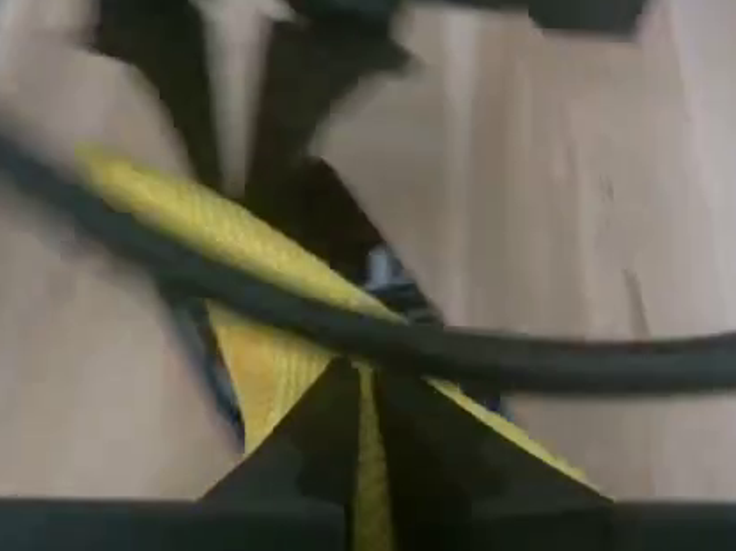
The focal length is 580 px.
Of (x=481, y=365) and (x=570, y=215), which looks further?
(x=570, y=215)

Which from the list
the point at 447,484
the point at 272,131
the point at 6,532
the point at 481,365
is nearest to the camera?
the point at 6,532

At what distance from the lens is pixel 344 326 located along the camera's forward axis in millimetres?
92

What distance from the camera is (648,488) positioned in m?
0.167

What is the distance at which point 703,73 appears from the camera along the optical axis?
22.6 centimetres

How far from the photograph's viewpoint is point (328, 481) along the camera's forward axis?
0.200 feet

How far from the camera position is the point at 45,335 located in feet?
0.558

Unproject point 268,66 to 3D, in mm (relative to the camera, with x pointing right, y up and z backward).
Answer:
(-22, 46, -125)

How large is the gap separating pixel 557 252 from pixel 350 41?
0.344 ft

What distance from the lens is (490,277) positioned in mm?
189

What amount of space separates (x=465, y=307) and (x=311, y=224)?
55 mm

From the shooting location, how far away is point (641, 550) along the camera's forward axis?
0.037 meters

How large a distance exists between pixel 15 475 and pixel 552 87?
22.1cm

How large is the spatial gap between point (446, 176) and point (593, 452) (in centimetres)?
9.8

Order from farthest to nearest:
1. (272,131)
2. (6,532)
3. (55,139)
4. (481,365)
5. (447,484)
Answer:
1. (55,139)
2. (272,131)
3. (481,365)
4. (447,484)
5. (6,532)

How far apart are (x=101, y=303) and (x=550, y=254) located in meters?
0.146

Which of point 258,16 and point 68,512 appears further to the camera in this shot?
point 258,16

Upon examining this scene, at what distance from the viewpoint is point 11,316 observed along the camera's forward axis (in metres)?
0.171

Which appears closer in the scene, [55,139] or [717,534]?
[717,534]

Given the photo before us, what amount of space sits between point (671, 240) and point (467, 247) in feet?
0.218

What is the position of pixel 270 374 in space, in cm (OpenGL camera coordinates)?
(-1.7, -1.8, -10.1)

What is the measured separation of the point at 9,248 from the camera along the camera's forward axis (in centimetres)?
18.0

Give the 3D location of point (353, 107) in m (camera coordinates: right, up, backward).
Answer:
(-0.006, 0.062, -0.211)
